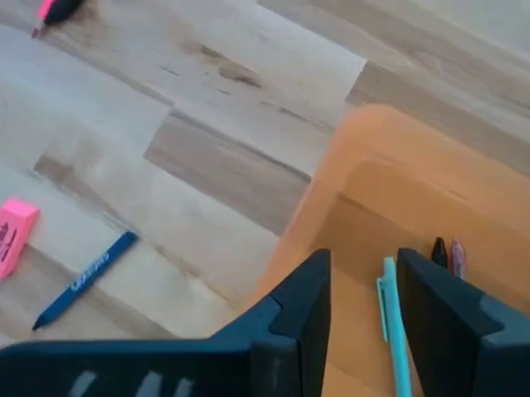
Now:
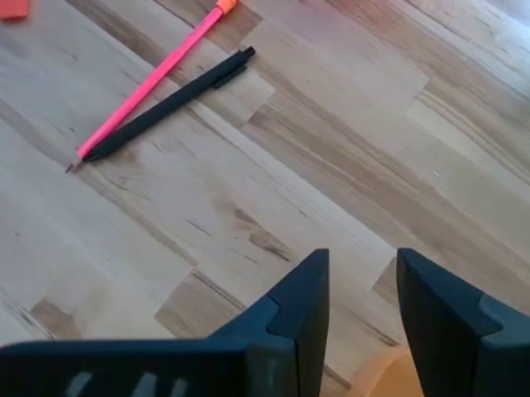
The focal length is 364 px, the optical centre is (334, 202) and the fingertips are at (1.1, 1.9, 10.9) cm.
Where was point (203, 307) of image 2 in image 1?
[187, 141]
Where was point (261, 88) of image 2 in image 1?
out of view
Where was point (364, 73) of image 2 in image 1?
out of view
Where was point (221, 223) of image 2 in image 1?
[190, 62]
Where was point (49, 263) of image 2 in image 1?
[39, 125]
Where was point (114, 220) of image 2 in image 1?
[89, 76]
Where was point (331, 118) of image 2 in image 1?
out of view
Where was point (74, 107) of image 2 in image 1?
out of view
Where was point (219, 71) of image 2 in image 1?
out of view
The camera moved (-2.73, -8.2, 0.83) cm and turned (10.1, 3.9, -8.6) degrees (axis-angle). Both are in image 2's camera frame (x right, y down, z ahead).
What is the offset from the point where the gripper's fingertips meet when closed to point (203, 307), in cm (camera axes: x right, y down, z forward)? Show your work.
In image 1: (187, 141)
Lens distortion: small
Corrected for the turn = (187, 141) rotated by (-10.1, -3.9, 8.6) degrees = (167, 181)
Shift in y = 181 - 307 = -126 px
Pixels from centre = 181 - 202 = -21 px
Depth = (focal length · move down - pixels from centre · move ahead) / shift = (364 · (-8.2) - (-21) · 0.83) / (-126) = (-2984.8 - (-17.43)) / (-126) = -2967.37 / (-126) = 23.6 cm
Right of the camera = (x - centre x) · depth / focal length = (203 - 334) · 23.6 / 364 = -8.5 cm
Down from the camera = (y - centre y) · depth / focal length = (307 - 202) · 23.6 / 364 = 6.8 cm
Offset = (right, down, depth) - fingertips = (-8.5, 6.8, 23.6) - (1.1, 1.9, 10.9) = (-9.6, 4.9, 12.7) cm
Between the fingers? no
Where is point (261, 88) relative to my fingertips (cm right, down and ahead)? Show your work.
In image 1: out of view, so can't triangulate
Depth by eye ≈ 27.7 cm
Right of the camera = (x - centre x) · depth / focal length = (261 - 334) · 27.7 / 364 = -5.6 cm
Down from the camera = (y - centre y) · depth / focal length = (88 - 202) · 27.7 / 364 = -8.7 cm
Offset = (right, down, depth) - fingertips = (-5.6, -8.7, 27.7) - (1.1, 1.9, 10.9) = (-6.7, -10.6, 16.8) cm
Between the fingers? no
